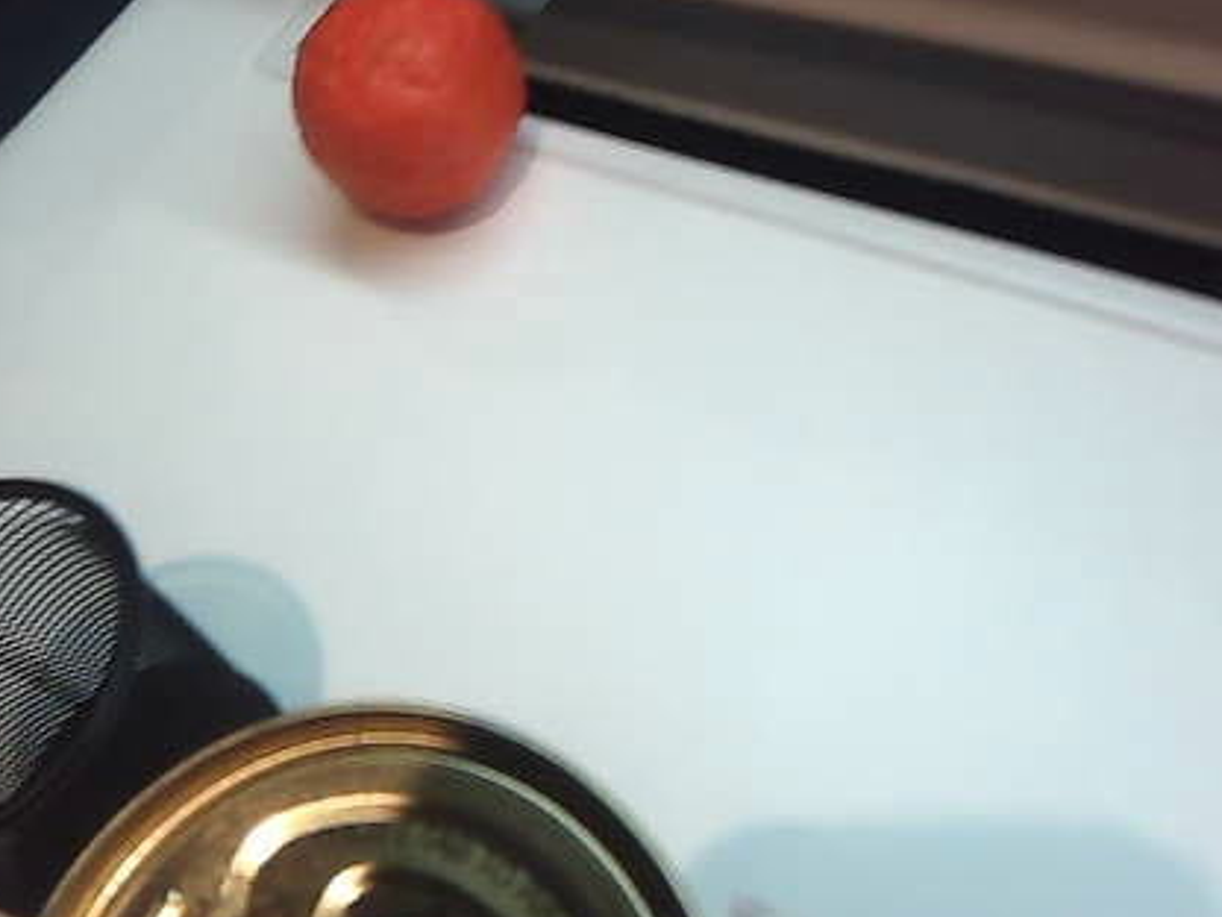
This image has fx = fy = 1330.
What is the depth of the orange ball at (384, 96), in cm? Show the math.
True size ≈ 7.2 cm
Endpoints: (295, 96), (524, 96)
Size in pixels = 524 − 295 = 229 px
Depth = focal length × true size / size in pixels = 1330 × 7.2 / 229 = 41.8 cm
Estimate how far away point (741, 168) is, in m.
0.43
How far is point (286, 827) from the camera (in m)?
0.10
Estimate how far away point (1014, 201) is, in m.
0.39
